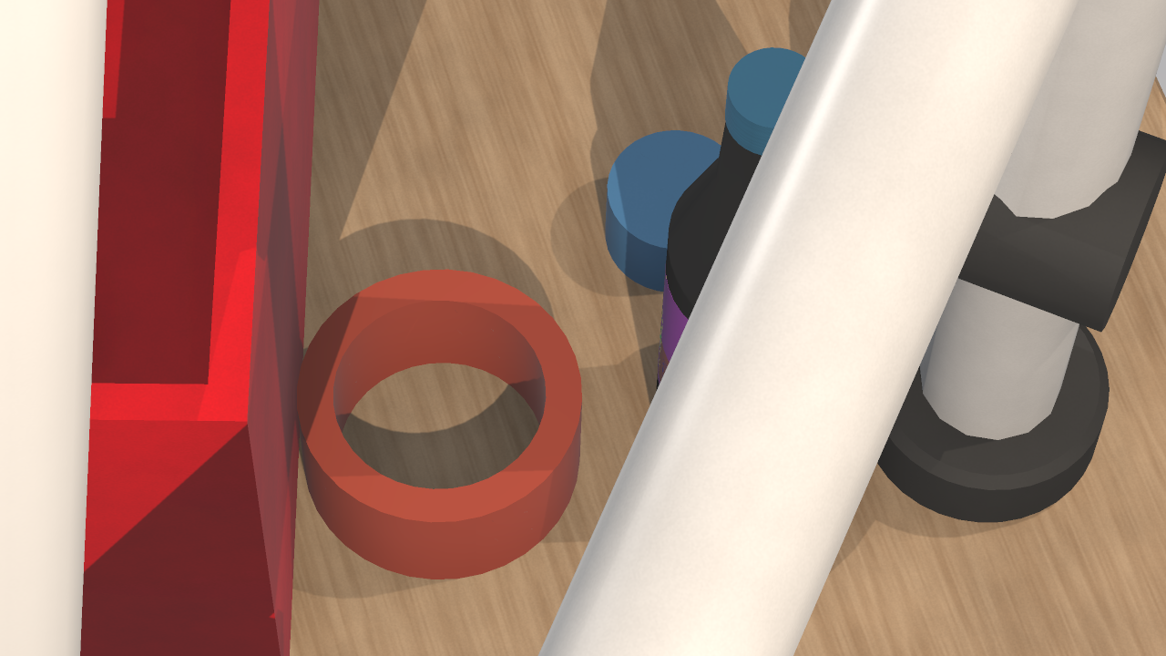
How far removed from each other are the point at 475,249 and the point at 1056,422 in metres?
0.232

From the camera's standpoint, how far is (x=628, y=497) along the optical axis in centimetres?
77.4

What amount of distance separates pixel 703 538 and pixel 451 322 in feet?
1.790

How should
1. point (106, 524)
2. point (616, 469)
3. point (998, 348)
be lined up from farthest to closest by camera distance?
point (616, 469) → point (998, 348) → point (106, 524)

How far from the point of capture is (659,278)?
4.383 ft

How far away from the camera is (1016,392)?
124.6 centimetres

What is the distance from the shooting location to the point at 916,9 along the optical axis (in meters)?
0.781

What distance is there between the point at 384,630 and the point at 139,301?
6.43 inches

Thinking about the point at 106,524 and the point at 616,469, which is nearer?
the point at 106,524

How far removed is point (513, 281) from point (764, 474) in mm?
588

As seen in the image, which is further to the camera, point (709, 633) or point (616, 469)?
point (616, 469)

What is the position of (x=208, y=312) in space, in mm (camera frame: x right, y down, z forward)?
(-141, -6, 1333)

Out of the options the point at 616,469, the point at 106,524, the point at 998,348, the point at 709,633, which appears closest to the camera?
the point at 709,633

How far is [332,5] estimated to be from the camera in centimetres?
140.4

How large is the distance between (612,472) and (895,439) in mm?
106

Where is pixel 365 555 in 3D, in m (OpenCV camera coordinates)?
(-0.079, 0.082, 1.285)

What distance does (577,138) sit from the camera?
137.6 centimetres

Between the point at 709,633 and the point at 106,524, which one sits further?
the point at 106,524

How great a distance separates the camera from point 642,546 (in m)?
0.765

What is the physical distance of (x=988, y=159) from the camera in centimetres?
78.6

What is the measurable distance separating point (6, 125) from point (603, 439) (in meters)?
0.699

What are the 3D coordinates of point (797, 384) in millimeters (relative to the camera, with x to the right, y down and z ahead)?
(46, 12, 766)

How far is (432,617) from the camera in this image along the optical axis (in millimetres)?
1278
